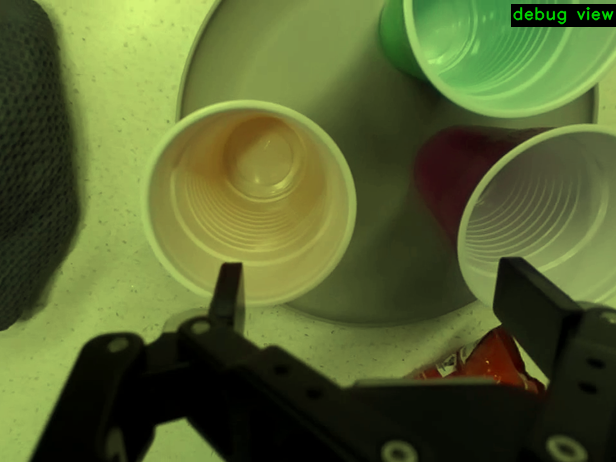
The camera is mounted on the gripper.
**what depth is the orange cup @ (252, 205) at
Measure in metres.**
around 0.296 meters

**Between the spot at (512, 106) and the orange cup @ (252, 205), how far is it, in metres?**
around 0.159 meters

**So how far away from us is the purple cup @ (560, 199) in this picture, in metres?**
around 0.260 meters

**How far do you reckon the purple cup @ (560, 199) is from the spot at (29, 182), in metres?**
around 0.299 meters

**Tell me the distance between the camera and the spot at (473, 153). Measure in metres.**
around 0.231 meters

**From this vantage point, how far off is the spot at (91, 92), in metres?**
around 0.291 meters

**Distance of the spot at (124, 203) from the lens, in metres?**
around 0.318 meters

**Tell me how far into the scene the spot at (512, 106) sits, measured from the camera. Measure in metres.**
around 0.197 meters

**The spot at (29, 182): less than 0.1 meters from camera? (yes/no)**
no

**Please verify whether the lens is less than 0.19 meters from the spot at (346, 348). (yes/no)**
no

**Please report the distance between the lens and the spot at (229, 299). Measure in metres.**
around 0.130 meters

